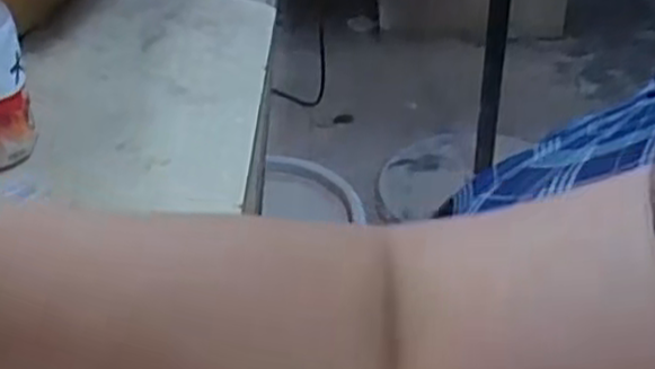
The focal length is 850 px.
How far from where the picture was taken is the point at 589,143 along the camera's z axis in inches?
38.67

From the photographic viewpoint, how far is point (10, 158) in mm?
698

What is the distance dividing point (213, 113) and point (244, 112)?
3.2 centimetres

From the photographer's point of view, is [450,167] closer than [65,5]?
No

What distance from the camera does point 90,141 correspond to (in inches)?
29.54

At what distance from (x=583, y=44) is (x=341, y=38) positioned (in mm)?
805

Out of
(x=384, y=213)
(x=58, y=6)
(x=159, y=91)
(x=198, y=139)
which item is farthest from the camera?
(x=384, y=213)

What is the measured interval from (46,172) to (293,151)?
1.334 meters

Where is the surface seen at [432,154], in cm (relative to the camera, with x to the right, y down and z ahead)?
(22.7, -6.7, 188.5)

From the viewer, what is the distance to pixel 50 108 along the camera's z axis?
0.768 metres

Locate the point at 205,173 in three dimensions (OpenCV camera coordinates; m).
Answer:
(-0.098, -0.009, 0.685)

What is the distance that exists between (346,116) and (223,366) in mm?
1782

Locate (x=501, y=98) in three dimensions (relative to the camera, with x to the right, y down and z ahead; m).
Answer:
(0.422, -0.210, 2.120)

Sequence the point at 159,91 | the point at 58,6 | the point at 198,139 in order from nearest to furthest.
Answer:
the point at 198,139, the point at 159,91, the point at 58,6

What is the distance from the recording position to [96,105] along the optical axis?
2.569ft

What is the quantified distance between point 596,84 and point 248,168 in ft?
5.546

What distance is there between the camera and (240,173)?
67.8cm

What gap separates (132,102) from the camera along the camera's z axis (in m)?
0.794

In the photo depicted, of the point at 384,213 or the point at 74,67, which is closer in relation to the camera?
the point at 74,67

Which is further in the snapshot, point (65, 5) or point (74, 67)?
point (65, 5)

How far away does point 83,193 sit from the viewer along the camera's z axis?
0.679 m

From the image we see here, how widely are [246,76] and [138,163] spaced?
151mm

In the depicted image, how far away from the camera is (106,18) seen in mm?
931
